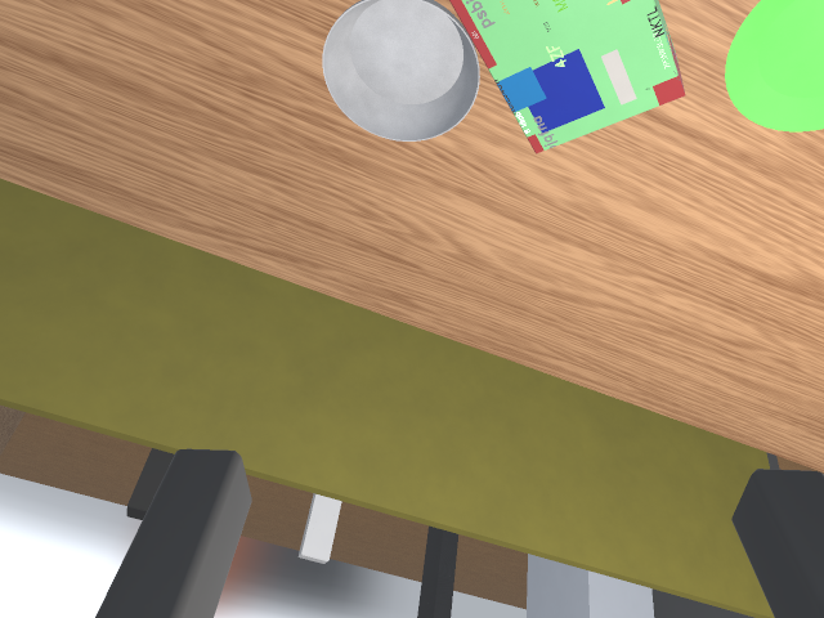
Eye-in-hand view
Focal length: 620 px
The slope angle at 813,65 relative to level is 0 degrees.
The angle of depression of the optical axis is 37 degrees.
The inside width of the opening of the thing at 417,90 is 12cm.
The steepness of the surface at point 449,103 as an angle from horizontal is 60 degrees.
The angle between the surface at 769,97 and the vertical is 67 degrees.
